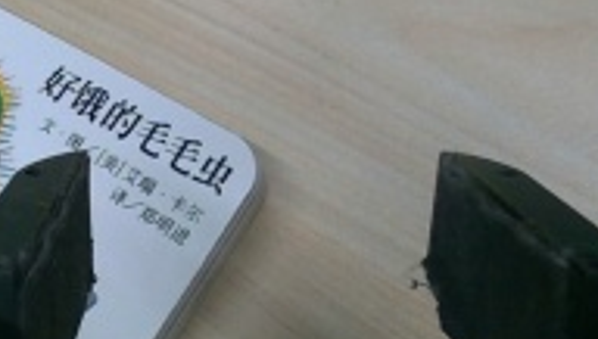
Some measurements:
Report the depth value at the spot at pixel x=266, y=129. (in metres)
approx. 0.159 m
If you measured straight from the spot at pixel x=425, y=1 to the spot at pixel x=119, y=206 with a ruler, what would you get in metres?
approx. 0.087 m
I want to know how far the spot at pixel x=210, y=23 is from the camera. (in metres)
approx. 0.171 m
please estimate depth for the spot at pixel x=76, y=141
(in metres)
approx. 0.145 m
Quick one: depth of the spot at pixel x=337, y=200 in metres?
approx. 0.151 m
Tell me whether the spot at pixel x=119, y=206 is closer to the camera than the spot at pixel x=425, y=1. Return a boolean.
true
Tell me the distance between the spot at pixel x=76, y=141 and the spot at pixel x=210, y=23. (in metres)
approx. 0.049 m
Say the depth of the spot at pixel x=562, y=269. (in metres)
approx. 0.070 m
